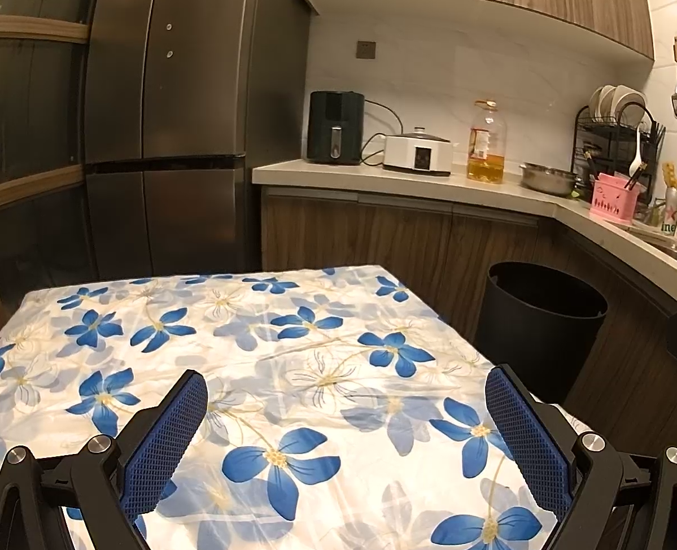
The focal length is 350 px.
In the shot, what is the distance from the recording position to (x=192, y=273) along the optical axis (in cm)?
108.3

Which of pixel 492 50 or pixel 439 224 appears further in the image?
pixel 492 50

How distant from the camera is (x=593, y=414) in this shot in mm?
582

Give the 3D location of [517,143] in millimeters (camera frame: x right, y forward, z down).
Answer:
(819, 1345, -606)

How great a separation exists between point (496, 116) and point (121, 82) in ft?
4.573

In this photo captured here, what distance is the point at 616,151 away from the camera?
92.5cm

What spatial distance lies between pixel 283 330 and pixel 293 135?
1.147 m

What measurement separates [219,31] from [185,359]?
2.978 feet

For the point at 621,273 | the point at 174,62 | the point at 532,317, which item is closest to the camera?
the point at 532,317

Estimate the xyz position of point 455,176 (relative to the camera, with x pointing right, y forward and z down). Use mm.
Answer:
(451, 1242, -383)

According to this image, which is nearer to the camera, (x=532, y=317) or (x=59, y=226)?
(x=532, y=317)

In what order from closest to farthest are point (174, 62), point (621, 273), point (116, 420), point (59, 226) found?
point (116, 420)
point (621, 273)
point (174, 62)
point (59, 226)

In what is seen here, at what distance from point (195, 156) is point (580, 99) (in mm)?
1680

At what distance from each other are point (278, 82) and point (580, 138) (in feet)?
4.487

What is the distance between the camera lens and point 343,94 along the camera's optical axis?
121.2 cm

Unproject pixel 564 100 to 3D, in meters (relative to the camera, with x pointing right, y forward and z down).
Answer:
(1.062, 1.213, -0.829)

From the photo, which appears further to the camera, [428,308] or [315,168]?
[315,168]

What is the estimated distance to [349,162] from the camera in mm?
1285

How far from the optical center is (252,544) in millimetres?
184

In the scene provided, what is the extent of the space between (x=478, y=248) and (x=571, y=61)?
1.162 meters

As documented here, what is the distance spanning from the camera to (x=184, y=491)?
215 millimetres

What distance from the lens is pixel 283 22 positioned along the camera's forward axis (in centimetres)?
99.3

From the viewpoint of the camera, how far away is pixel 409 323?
1.697 feet
